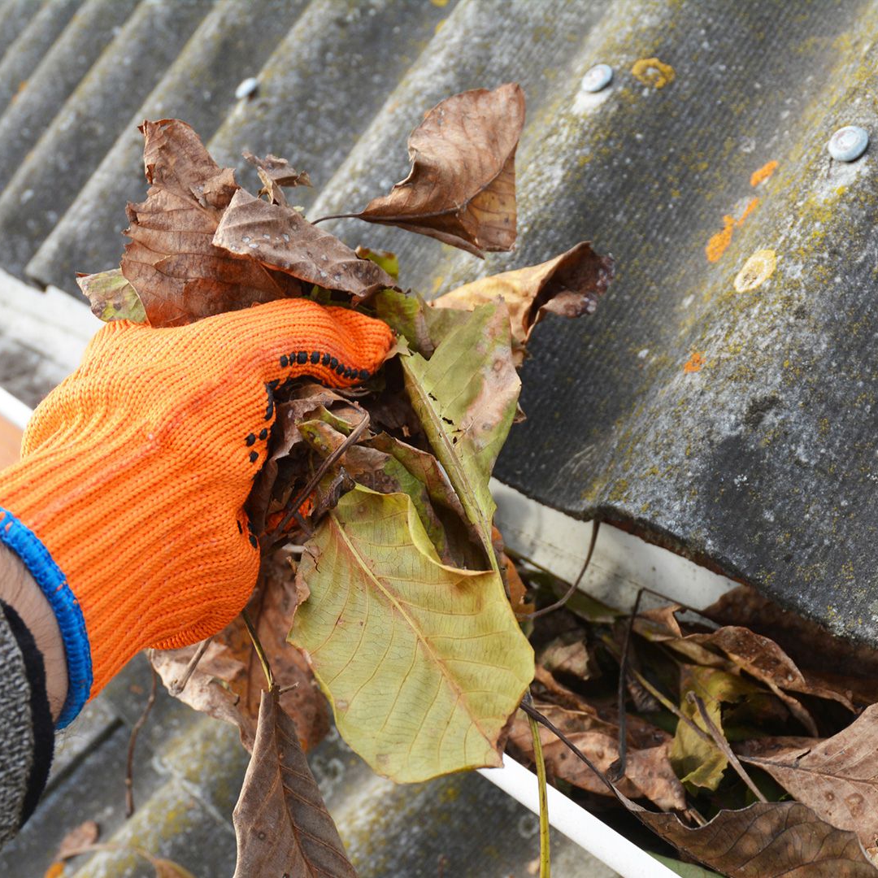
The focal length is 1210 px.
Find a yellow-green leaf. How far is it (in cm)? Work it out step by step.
Location: (407, 642)
Opposite edges: (342, 498), (470, 767)
Apparent size = √((470 − 342)² + (767 − 498)²) = 298 px
True size ≈ 9.0 cm
Distance = focal length × true size / apparent size = 1210 × 9.0 / 298 = 36.5 cm
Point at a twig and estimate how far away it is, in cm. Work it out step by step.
Location: (624, 691)
Opposite edges: (619, 778), (640, 591)
Apparent size = √((640 − 619)² + (778 − 591)²) = 188 px
True size ≈ 7.2 cm
Distance = focal length × true size / apparent size = 1210 × 7.2 / 188 = 46.3 cm
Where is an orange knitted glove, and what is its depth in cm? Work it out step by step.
Location: (158, 477)
Opposite edges: (59, 725), (298, 299)
Apparent size = √((298 − 59)² + (725 − 299)²) = 488 px
True size ≈ 15.9 cm
Distance = focal length × true size / apparent size = 1210 × 15.9 / 488 = 39.4 cm
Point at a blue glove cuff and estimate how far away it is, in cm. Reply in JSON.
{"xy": [44, 581], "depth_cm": 34.1}
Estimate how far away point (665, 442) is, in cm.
44.0
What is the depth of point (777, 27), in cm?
54.7
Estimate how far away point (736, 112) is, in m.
0.53
